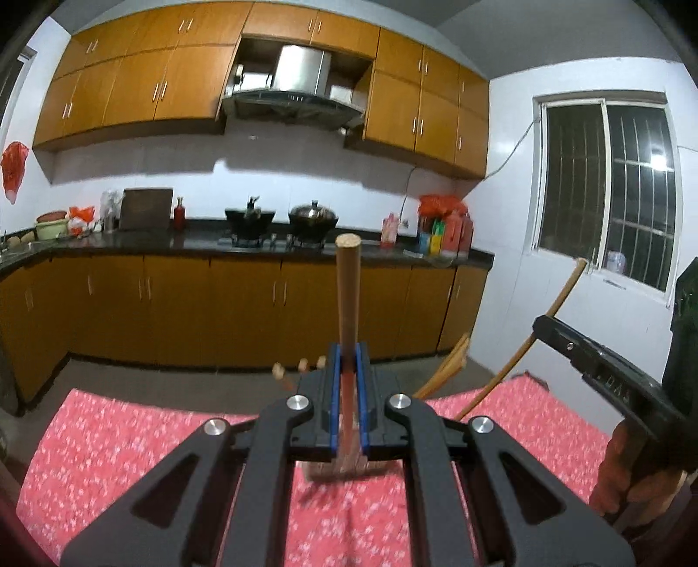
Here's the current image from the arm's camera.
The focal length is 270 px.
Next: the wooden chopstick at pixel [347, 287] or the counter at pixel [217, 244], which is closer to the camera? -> Of the wooden chopstick at pixel [347, 287] and the counter at pixel [217, 244], the shallower in depth is the wooden chopstick.
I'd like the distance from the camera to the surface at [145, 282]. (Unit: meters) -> Along the camera's viewing axis, the surface at [145, 282] is 1.09 m out.
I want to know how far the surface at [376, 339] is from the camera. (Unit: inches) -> The z-distance from the camera to the surface at [376, 339] is 67 in.
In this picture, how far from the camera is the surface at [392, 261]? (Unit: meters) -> The camera is separated from the surface at [392, 261] by 1.56 m.
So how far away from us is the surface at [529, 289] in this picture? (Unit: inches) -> From where the picture was taken, the surface at [529, 289] is about 60 in away.
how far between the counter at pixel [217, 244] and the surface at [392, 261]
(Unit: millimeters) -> From the counter at pixel [217, 244] to the surface at [392, 261] it is 991 mm.
